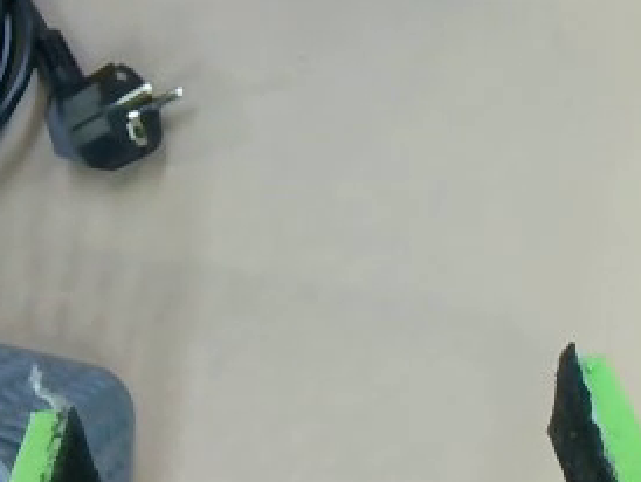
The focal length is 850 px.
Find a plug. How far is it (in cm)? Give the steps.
Location: (104, 120)
Endpoints: (70, 158), (113, 64)
Size in pixels = √((113 - 70)² + (158 - 64)²) = 103 px
Physical size ≈ 3.8 cm
Depth = focal length × physical size / size in pixels = 850 × 3.8 / 103 = 31.4 cm
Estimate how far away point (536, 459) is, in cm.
31.9
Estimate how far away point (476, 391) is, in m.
0.321
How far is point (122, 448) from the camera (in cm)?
32.0
